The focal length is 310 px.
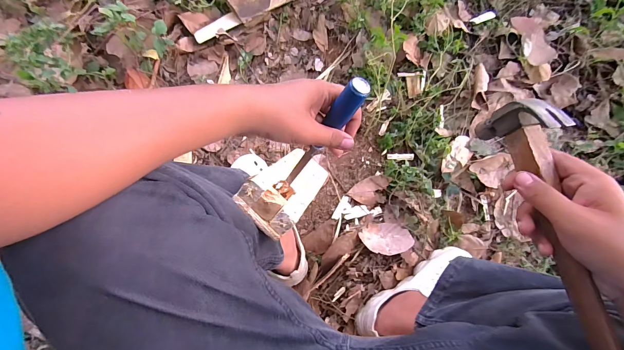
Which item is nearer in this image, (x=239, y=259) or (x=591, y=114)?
(x=239, y=259)

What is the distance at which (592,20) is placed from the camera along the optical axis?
79.5 cm

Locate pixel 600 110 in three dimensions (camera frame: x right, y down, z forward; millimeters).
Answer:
(694, -155, 752)

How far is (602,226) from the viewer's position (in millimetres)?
248

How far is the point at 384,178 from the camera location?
0.71m

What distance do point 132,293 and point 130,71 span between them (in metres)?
0.59

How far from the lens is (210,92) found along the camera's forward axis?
10.17 inches

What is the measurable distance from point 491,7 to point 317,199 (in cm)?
65.0

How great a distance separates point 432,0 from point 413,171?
0.40 m

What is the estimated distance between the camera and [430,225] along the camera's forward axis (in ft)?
2.30

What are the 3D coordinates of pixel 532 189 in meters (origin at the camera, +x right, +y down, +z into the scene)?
(0.204, 0.013, 0.288)

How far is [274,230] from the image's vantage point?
44.2 cm

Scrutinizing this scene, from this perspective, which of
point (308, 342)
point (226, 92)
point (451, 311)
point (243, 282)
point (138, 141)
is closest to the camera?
point (138, 141)

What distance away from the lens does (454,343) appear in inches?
14.54

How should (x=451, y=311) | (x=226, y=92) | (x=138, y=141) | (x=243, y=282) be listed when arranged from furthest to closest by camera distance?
1. (x=451, y=311)
2. (x=243, y=282)
3. (x=226, y=92)
4. (x=138, y=141)

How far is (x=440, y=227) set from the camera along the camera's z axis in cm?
69.1

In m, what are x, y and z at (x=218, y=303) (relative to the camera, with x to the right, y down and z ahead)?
(-0.086, 0.117, 0.286)

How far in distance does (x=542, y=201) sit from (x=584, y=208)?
0.03 metres

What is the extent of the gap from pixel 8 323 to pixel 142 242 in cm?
9.2

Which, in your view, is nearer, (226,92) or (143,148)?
(143,148)

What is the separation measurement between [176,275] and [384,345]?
0.27 meters

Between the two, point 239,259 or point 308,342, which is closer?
point 239,259

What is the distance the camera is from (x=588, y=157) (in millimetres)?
745
